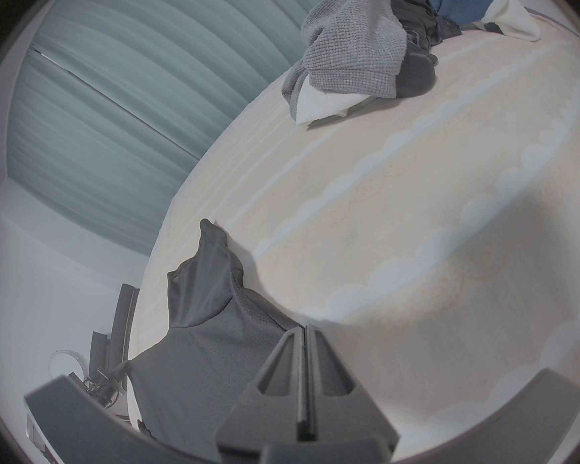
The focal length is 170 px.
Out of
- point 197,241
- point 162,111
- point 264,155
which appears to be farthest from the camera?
point 162,111

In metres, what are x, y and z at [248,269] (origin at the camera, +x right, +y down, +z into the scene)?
(-0.039, 0.034, 0.157)

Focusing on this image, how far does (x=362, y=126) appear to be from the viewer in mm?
141

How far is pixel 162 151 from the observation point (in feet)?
3.758

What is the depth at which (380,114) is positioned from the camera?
0.132 metres

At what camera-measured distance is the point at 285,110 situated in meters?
0.308

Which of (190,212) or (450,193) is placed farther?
(190,212)

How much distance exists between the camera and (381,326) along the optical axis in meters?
0.071

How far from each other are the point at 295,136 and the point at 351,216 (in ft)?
0.530

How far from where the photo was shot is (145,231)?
1714 millimetres

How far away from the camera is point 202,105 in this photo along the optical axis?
3.241 ft

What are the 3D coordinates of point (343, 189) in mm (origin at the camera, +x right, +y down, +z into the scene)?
(40, -32, 125)

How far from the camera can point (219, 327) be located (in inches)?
5.30

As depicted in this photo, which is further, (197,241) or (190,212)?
(190,212)

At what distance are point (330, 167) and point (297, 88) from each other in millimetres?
162

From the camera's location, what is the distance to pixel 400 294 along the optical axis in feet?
0.237

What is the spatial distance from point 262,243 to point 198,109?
1362 millimetres

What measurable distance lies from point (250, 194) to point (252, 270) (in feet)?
0.357

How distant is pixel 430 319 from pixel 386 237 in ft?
0.159

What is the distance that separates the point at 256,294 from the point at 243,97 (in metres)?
1.347

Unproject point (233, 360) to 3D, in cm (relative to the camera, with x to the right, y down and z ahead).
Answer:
(-4.3, 9.5, 10.8)

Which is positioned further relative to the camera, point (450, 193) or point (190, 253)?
point (190, 253)

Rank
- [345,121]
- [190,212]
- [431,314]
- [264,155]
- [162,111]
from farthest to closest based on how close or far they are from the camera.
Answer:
[162,111] → [190,212] → [264,155] → [345,121] → [431,314]
